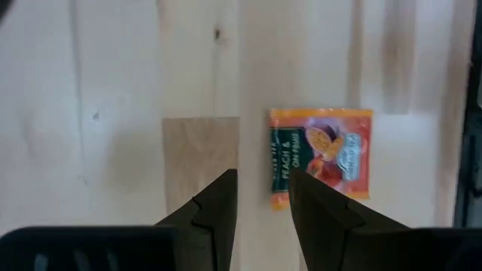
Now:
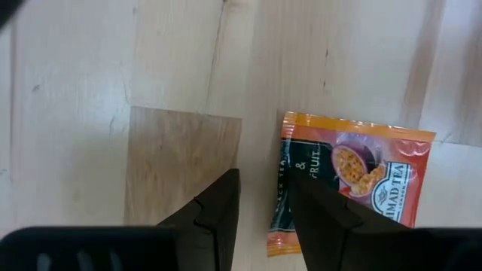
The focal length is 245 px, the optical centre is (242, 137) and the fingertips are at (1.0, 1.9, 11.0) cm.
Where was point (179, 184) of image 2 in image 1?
[201, 170]
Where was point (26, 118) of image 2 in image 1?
[91, 137]
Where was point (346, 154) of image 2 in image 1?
[315, 132]
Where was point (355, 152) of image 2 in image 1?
[321, 130]
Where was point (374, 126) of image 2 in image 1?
[332, 110]
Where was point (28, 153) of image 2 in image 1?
[95, 163]
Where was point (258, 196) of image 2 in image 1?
[259, 169]
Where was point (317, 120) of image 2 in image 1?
[293, 112]
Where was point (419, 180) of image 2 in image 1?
[367, 143]
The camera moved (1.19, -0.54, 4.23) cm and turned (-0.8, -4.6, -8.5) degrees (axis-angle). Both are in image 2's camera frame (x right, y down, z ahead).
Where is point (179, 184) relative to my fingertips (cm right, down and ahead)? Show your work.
Same point in image 1: (201, 170)
Lens distortion: small
Corrected for the turn = (201, 170) rotated by (0.8, 4.6, 8.5) degrees = (217, 161)
Shift in x = 217 - 179 = 38 px
Pixels from centre = 217 - 242 = -25 px
Depth = (focal length * move right - pixels from centre * move ahead) / shift = (245 * 1.19 - (-25) * 4.23) / 38 = (291.55 - (-105.75)) / 38 = 397.3 / 38 = 10.5 cm
Right of the camera = (x - centre x) * depth / focal length = (179 - 242) * 10.5 / 245 = -2.7 cm
Down from the camera = (y - centre y) * depth / focal length = (184 - 137) * 10.5 / 245 = 2.0 cm
From the fingertips = (right, down, depth) - fingertips = (-2.7, 2.0, 10.5) - (1.0, 1.9, 11.0) = (-3.7, 0.1, -0.5) cm
Between the fingers? maybe
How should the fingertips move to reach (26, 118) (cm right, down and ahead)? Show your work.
Same point in image 1: (91, 137)
Lens distortion: small
Corrected for the turn = (91, 137) rotated by (0.8, 4.6, 8.5) degrees = (119, 114)
Shift in x = 119 - 26 = 93 px
Pixels from centre = 119 - 242 = -123 px
Depth = (focal length * move right - pixels from centre * move ahead) / shift = (245 * 1.19 - (-123) * 4.23) / 93 = (291.55 - (-520.29)) / 93 = 811.84 / 93 = 8.7 cm
Right of the camera = (x - centre x) * depth / focal length = (26 - 242) * 8.7 / 245 = -7.7 cm
Down from the camera = (y - centre y) * depth / focal length = (118 - 137) * 8.7 / 245 = -0.7 cm
From the fingertips = (right, down, depth) - fingertips = (-7.7, -0.7, 8.7) - (1.0, 1.9, 11.0) = (-8.7, -2.6, -2.3) cm
Between the fingers? no
